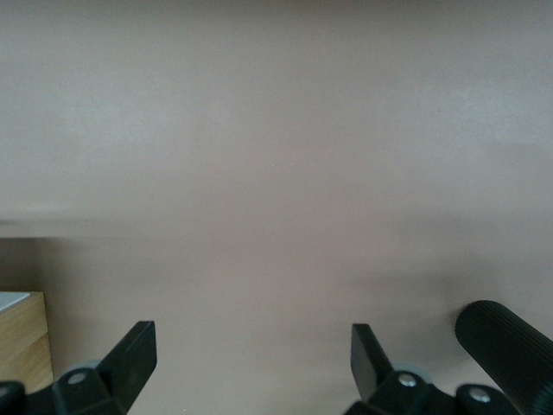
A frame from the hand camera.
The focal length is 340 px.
How far is it from the fingertips to the black ribbed cylinder located at (509, 347)?
Answer:
Something like 431 mm.
